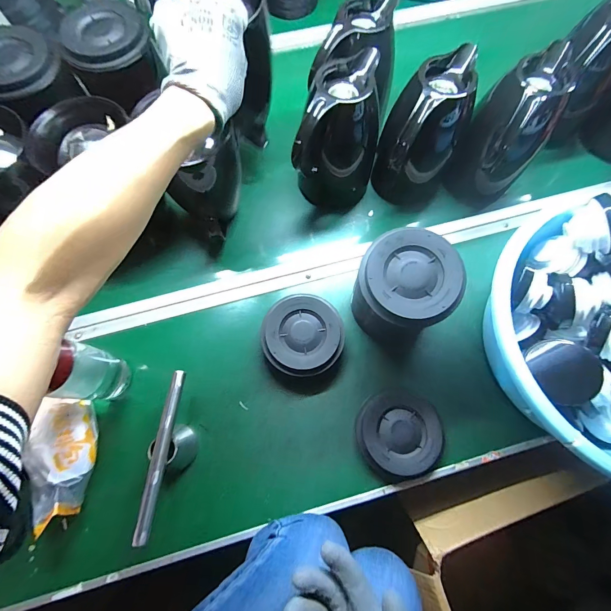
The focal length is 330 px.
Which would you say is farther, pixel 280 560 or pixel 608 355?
pixel 608 355

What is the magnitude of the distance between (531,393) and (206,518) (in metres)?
0.446

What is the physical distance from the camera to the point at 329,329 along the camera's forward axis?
479mm

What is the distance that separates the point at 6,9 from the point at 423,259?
0.873 m

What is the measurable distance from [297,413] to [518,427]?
1.066 feet

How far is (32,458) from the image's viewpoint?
1.338 feet

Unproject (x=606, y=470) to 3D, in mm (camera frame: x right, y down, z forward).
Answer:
(316, 174, 342)

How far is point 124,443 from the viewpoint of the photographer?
47.0 centimetres

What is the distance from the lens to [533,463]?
0.647m

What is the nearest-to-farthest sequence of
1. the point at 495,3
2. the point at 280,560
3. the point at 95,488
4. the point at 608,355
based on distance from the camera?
the point at 280,560 < the point at 608,355 < the point at 95,488 < the point at 495,3

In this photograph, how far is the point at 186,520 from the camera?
17.68 inches

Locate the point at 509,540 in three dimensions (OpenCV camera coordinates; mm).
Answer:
(465, 534, 741)

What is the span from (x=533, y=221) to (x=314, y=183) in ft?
1.061

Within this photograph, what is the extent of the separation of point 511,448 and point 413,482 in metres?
0.153

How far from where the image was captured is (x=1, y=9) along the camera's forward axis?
0.591 meters

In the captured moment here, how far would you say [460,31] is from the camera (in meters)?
0.741

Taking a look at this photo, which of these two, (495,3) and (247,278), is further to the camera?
(495,3)

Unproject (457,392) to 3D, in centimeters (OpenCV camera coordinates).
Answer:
(23.0, 13.1, 49.1)

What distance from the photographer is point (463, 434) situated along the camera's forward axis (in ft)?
1.585

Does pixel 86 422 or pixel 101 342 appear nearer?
pixel 86 422

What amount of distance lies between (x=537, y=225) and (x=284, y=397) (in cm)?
41.8

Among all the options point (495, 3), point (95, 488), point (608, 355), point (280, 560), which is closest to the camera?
point (280, 560)

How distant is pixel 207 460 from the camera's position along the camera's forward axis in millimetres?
467
